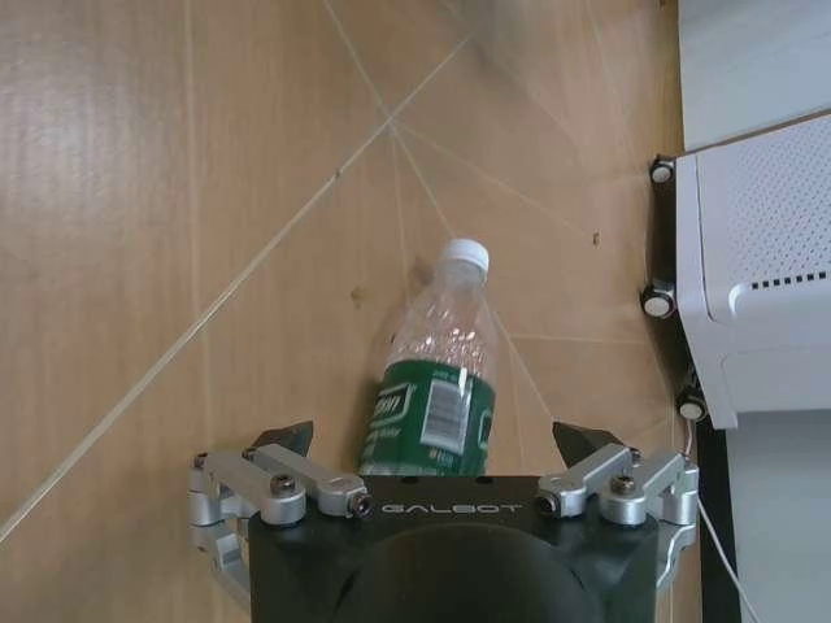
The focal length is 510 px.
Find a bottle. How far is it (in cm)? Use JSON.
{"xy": [431, 421], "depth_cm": 23.9}
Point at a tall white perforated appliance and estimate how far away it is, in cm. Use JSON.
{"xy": [751, 195], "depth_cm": 95.5}
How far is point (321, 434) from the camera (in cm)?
24.7
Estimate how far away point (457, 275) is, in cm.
30.3
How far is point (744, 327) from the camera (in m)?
0.814
